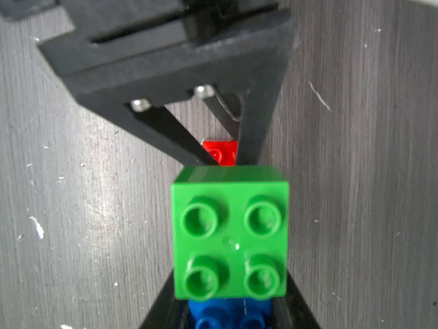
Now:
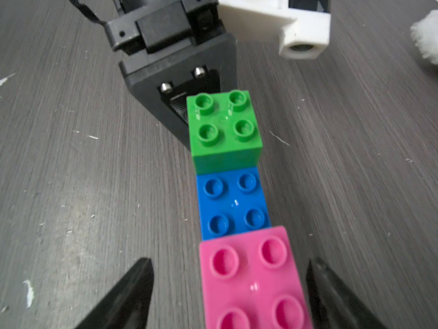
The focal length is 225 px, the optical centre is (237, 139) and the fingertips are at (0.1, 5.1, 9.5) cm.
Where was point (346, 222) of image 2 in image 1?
[359, 215]
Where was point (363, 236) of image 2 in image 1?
[370, 231]
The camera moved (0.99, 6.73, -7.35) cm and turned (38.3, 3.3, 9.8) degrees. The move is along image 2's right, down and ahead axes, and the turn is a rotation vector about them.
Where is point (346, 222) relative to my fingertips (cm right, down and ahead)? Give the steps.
In image 1: (359, 215)
Lens distortion: small
Corrected for the turn = (359, 215) rotated by (-38.3, -3.3, -9.8) degrees = (448, 424)
Shift in y = 424 − 222 = 202 px
Pixels from centre = 424 − 139 = 285 px
Depth = (focal length × move down − pixels from centre × move ahead) ÷ shift = (225 × 6.73 − 285 × (-7.35)) ÷ 202 = (1514.25 − (-2094.75)) ÷ 202 = 3609 ÷ 202 = 17.9 cm
Right of the camera ≈ 8.6 cm
Down from the camera ≈ 6.1 cm
From the fingertips = (right, down, depth) − fingertips = (8.6, 6.1, 17.9) − (0.1, 5.1, 9.5) = (8.5, 1.0, 8.4) cm
If I closed now, would that point be between the fingertips? no
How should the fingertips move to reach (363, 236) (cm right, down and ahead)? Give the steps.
In image 1: (370, 231)
Lens distortion: small
Corrected for the turn = (370, 231) rotated by (-38.3, -3.3, -9.8) degrees = (484, 461)
Shift in y = 461 − 236 = 225 px
Pixels from centre = 461 − 139 = 322 px
Depth = (focal length × move down − pixels from centre × move ahead) ÷ shift = (225 × 6.73 − 322 × (-7.35)) ÷ 225 = (1514.25 − (-2366.7)) ÷ 225 = 3880.95 ÷ 225 = 17.2 cm
Right of the camera ≈ 9.7 cm
Down from the camera ≈ 6.9 cm
From the fingertips = (right, down, depth) − fingertips = (9.7, 6.9, 17.2) − (0.1, 5.1, 9.5) = (9.6, 1.8, 7.7) cm
If I closed now, would that point be between the fingertips? no
